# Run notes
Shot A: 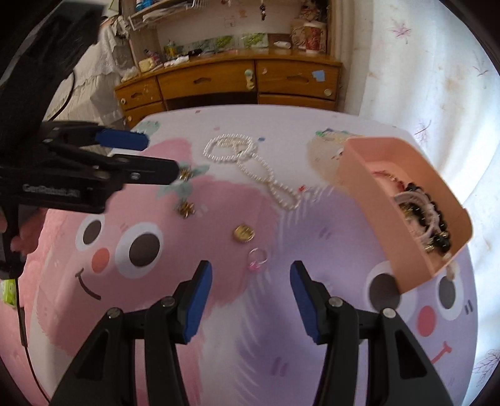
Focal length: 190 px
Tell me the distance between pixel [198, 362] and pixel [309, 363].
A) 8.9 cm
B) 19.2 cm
A) 8.9 cm
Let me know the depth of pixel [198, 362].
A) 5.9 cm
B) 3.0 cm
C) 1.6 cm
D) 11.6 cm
D) 11.6 cm
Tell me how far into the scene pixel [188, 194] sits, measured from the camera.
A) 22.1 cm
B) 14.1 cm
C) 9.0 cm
A) 22.1 cm
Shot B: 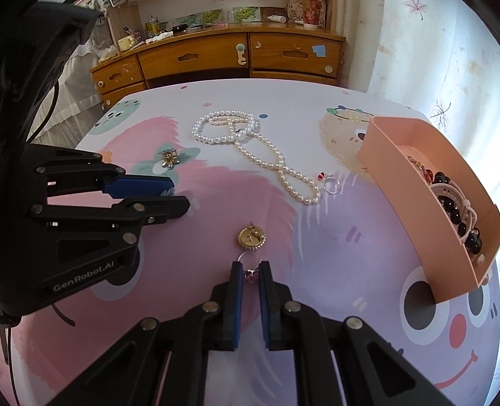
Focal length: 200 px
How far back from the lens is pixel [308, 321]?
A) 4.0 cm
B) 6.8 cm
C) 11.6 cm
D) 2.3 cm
B) 6.8 cm
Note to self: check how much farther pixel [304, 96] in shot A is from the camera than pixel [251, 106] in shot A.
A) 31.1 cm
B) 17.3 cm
A) 31.1 cm
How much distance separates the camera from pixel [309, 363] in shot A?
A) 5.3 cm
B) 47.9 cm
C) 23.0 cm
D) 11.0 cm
D) 11.0 cm
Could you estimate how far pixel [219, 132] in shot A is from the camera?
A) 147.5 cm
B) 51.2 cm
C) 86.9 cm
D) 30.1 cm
D) 30.1 cm
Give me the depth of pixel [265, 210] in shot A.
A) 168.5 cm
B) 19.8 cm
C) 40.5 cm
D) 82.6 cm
B) 19.8 cm
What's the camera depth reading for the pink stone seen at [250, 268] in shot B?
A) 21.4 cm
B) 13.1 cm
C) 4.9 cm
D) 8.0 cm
B) 13.1 cm
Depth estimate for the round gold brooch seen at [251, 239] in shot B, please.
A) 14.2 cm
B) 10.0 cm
A) 14.2 cm
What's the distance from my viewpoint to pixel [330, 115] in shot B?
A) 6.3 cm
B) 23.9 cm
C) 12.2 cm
B) 23.9 cm
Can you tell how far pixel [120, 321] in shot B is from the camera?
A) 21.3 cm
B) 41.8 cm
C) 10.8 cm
C) 10.8 cm
